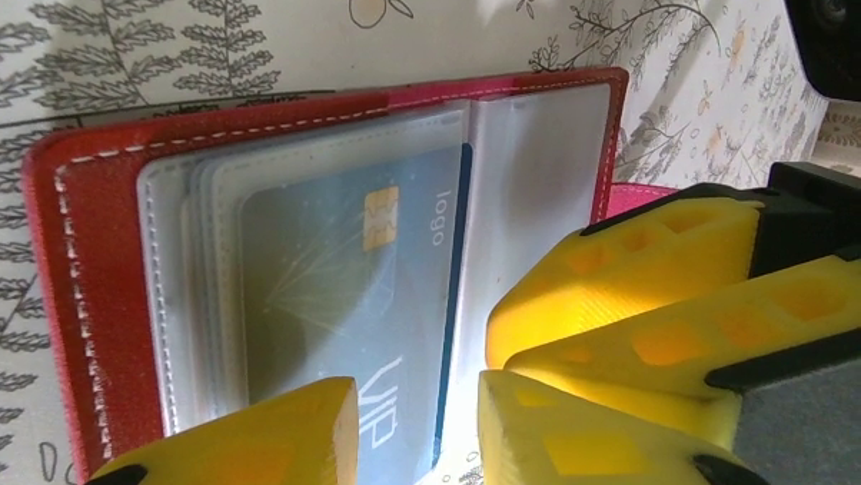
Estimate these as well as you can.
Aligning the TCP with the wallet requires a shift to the left.
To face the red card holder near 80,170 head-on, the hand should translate 4.2cm to the left and 4.5cm up.
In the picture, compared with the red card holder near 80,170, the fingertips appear lower.
